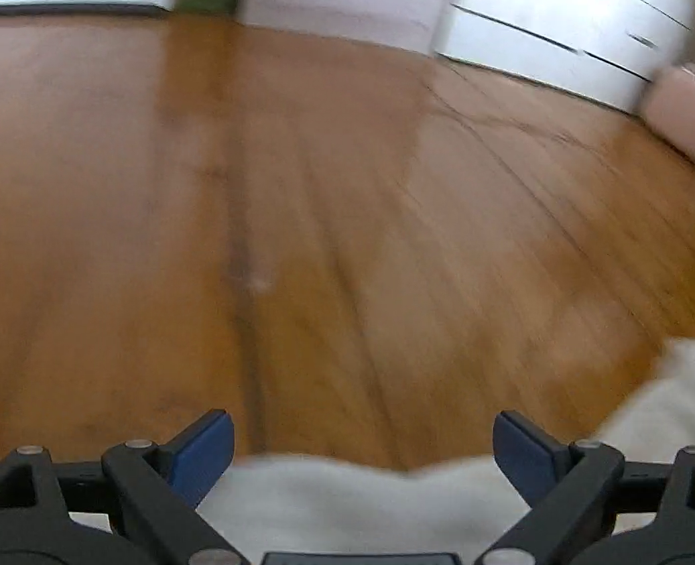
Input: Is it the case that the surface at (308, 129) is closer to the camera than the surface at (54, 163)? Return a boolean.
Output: False
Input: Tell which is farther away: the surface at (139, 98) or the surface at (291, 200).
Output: The surface at (139, 98) sits farther back.
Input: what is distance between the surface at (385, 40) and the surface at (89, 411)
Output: I get 1.023 m.
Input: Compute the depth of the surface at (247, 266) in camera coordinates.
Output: It's 0.343 m away.
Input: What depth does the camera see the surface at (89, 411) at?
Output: 0.227 m or so.
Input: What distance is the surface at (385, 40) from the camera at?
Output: Close to 1.023 m.
